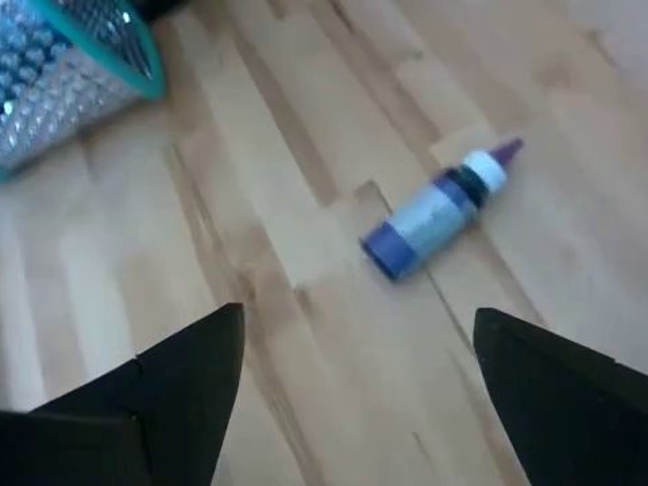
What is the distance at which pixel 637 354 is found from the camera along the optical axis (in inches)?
9.50

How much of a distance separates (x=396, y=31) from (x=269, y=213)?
0.180 meters

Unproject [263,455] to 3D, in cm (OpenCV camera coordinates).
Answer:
(-3.9, 13.8, 28.1)

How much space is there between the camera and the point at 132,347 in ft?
1.094

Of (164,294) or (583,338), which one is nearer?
(583,338)

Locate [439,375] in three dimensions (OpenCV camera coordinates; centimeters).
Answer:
(7.0, 8.1, 26.7)

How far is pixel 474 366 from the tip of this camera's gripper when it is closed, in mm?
182

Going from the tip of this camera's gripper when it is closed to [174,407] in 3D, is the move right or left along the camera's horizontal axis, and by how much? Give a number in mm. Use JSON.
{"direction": "left", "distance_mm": 33}

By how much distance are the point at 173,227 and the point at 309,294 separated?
0.437 feet

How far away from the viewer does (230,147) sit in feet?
1.196

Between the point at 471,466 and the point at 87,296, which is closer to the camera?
the point at 471,466

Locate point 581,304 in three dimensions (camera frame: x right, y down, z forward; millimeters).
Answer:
(152, 36, 257)

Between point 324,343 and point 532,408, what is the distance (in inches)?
8.53

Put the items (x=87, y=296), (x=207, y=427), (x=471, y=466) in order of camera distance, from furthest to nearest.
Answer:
(x=87, y=296), (x=471, y=466), (x=207, y=427)

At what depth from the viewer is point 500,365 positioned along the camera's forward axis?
0.094 metres

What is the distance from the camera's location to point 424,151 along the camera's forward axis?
315mm

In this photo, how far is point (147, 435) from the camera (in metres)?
0.060

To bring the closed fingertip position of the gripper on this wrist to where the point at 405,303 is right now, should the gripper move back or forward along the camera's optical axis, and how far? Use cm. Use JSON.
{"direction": "forward", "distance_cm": 17.6}

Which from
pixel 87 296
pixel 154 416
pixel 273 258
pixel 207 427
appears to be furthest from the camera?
pixel 87 296

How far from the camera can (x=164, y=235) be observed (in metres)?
0.357

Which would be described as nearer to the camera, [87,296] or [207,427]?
[207,427]

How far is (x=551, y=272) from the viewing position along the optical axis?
26.7 cm

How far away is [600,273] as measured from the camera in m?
0.259

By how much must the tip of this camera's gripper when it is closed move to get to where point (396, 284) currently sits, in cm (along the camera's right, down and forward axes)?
(3.9, 0.7, 18.2)

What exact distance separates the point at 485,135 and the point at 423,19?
4.63 inches

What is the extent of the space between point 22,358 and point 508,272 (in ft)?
1.266

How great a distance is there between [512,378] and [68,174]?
1.425 feet
